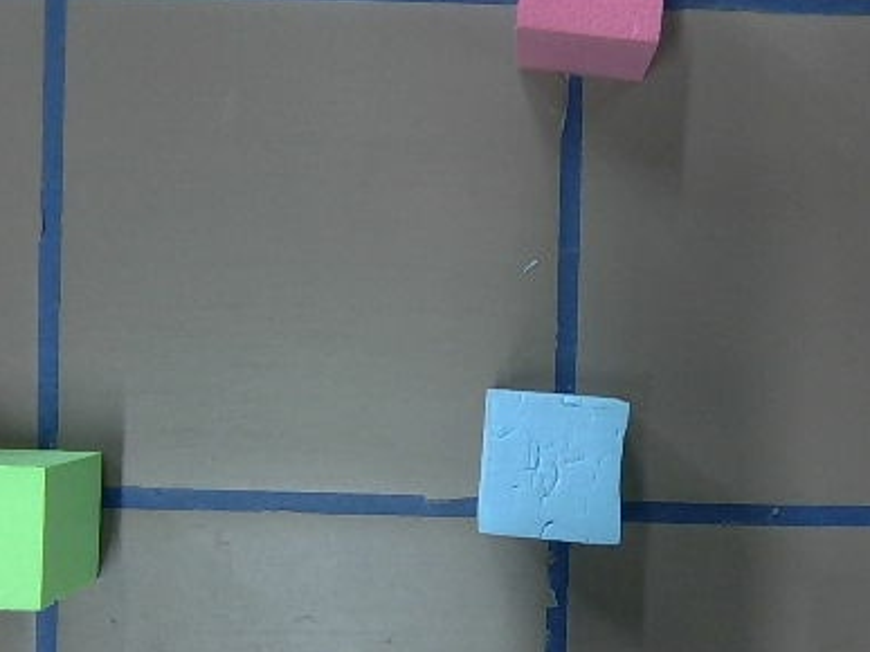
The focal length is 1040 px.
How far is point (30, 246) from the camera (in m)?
0.482
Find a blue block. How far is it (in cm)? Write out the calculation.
Pixel: (551, 444)
Endpoints: (547, 538), (558, 394)
Span in pixels = √((558 − 547)² + (538 − 394)²) = 144 px
Physical span ≈ 5.9 cm
Distance = focal length × physical span ÷ span in pixels = 1040 × 5.9 ÷ 144 = 42.6 cm
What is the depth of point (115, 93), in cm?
48.0
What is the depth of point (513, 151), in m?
0.482
